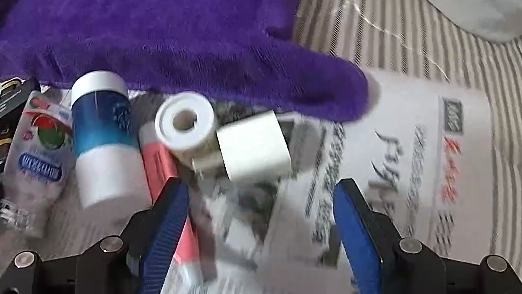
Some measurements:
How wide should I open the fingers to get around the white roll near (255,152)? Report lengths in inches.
around 1.1 inches

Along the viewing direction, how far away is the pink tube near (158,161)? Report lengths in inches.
around 5.8 inches

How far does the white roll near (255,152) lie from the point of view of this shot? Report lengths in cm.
around 13.1 centimeters

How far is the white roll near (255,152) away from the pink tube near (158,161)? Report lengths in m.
around 0.052 meters

